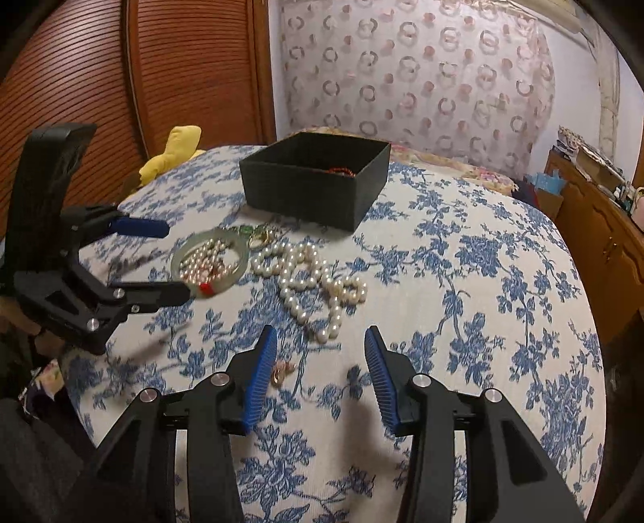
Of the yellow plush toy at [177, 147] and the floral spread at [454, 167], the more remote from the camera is the floral spread.
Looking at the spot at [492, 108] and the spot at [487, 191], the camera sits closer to the spot at [487, 191].
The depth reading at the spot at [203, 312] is 6.6 in.
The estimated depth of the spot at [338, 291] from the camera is 6.6 in.
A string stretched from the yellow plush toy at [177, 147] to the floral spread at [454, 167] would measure 49.3 in.
